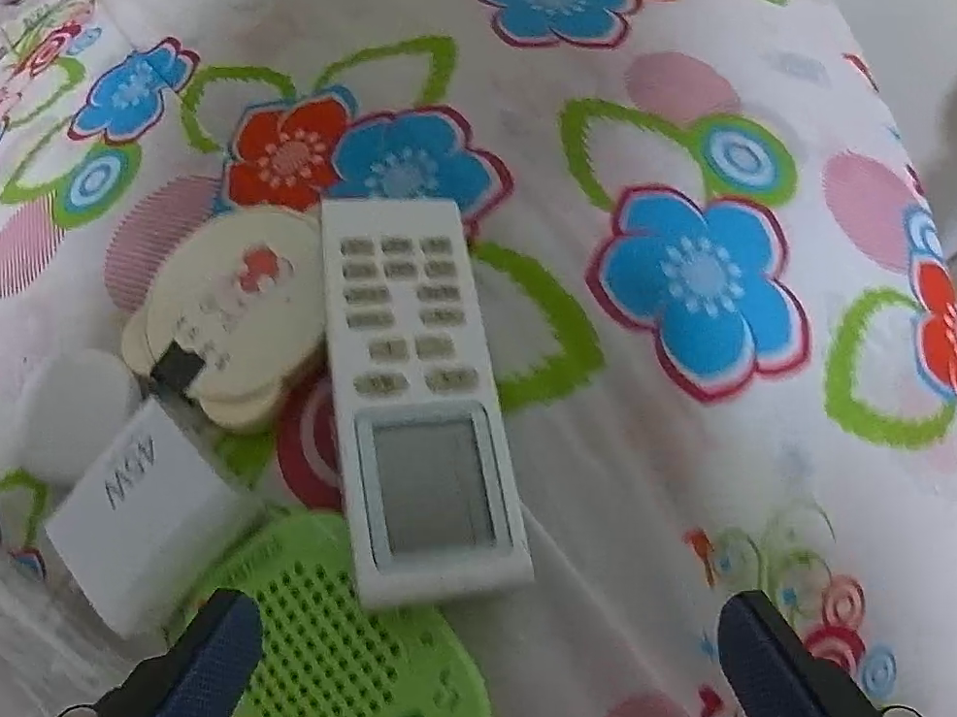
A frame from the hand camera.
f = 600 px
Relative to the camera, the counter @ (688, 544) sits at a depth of 7 inches.
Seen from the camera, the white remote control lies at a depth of 6 inches.
